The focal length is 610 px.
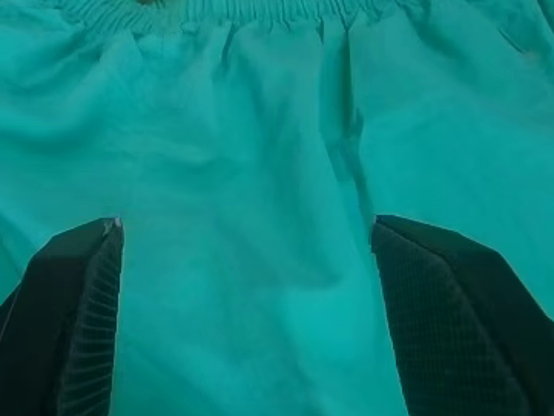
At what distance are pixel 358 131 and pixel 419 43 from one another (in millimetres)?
47

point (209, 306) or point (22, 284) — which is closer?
point (22, 284)

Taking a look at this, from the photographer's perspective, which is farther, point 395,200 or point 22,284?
point 395,200

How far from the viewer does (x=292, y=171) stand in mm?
184

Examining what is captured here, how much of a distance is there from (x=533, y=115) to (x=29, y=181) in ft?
0.501

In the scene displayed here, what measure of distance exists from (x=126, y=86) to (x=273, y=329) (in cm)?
10.3

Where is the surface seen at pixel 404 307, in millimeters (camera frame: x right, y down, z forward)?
(19, 15, 97)

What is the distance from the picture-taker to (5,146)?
181 mm

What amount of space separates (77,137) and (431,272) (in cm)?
14.1

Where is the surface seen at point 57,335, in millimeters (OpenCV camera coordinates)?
(-25, 15, 67)

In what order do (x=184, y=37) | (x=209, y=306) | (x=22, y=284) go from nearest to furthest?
(x=22, y=284) → (x=209, y=306) → (x=184, y=37)

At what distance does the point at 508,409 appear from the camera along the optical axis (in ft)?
0.223

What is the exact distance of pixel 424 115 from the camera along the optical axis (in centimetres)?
19.3

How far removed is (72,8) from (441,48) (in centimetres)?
13.6

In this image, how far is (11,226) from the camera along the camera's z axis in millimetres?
165

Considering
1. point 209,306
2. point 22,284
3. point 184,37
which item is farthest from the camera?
point 184,37

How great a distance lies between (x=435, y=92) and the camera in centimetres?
19.6

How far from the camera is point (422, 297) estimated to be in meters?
0.089

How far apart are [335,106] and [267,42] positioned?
36 millimetres

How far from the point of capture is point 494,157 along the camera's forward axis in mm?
185

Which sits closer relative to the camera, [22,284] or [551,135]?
[22,284]

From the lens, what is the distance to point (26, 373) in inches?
2.49

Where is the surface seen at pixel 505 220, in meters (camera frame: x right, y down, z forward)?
(0.065, 0.003, 0.182)
